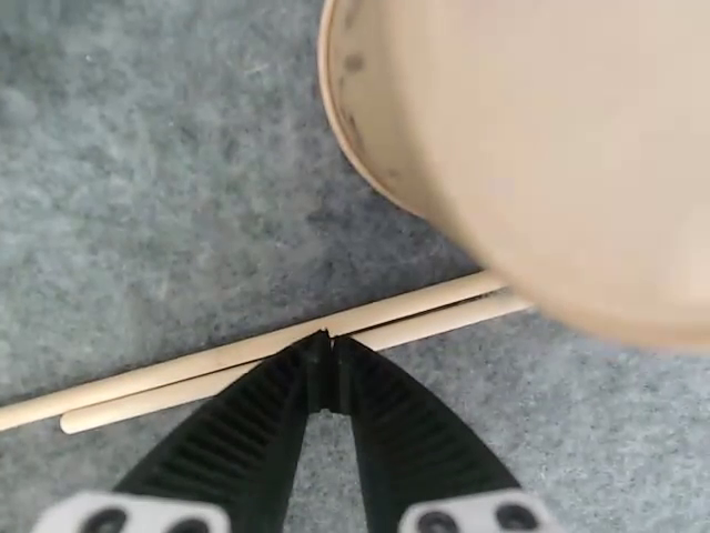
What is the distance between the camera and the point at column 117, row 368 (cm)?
13.4 cm
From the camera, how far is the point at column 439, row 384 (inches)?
5.6 in
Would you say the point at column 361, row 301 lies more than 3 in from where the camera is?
yes
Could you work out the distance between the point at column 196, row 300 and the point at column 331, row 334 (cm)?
3.6 cm
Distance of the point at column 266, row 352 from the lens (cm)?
13.4 cm
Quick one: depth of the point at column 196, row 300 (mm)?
130 mm
